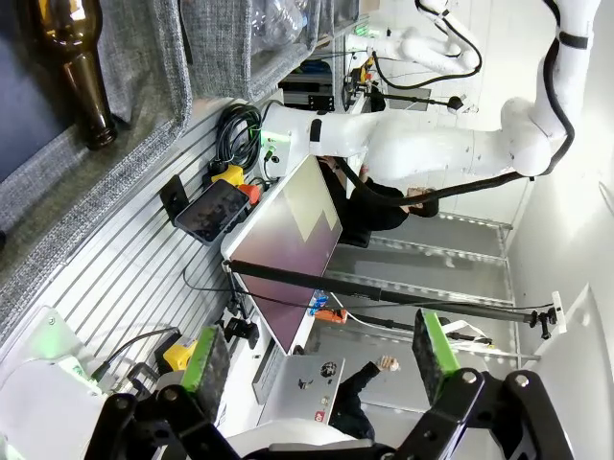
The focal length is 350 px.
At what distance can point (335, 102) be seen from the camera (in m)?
1.842

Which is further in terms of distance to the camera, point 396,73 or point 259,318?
point 396,73

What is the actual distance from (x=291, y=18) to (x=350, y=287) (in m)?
0.434

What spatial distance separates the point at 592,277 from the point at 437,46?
6.347 ft

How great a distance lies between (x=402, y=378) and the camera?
285.5 centimetres

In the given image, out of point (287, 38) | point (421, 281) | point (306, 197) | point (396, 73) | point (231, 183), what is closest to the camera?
point (287, 38)

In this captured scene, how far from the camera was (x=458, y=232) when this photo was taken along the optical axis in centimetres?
384.4

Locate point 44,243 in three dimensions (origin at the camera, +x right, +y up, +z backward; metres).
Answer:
(-0.139, -0.004, -0.146)

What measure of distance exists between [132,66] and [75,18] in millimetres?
80

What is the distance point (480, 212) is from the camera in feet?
12.481

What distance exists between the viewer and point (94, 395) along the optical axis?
316 mm

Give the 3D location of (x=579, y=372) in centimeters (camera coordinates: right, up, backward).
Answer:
(196.6, -99.2, -181.4)

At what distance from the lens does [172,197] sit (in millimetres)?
581

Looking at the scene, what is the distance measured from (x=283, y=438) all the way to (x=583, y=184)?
299.6cm

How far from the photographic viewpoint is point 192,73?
291 millimetres

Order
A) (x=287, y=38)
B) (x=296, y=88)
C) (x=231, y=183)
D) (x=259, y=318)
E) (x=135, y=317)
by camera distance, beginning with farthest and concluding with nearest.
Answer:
(x=296, y=88)
(x=259, y=318)
(x=231, y=183)
(x=135, y=317)
(x=287, y=38)

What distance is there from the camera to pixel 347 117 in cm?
82.5

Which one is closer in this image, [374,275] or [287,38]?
[287,38]

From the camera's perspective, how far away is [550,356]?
2319 millimetres

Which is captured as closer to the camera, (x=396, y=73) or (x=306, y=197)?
(x=306, y=197)

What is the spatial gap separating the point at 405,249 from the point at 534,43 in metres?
2.580

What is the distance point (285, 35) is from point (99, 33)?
34.5 cm

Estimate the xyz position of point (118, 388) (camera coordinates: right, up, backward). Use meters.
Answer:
(-0.298, -0.241, -0.451)
